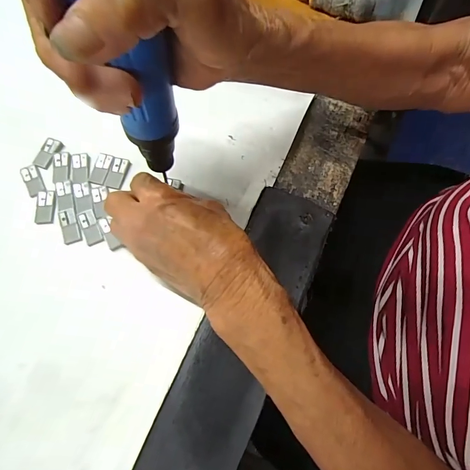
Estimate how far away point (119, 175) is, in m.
0.27
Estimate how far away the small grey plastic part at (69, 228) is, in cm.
25.4
